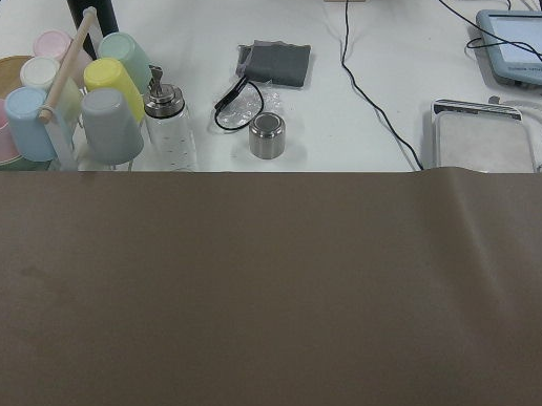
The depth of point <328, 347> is 48 centimetres.
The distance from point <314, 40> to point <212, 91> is 25 centimetres.
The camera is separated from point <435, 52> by 95 centimetres.
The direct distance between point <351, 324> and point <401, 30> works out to 72 centimetres.
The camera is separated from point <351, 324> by 49 centimetres.
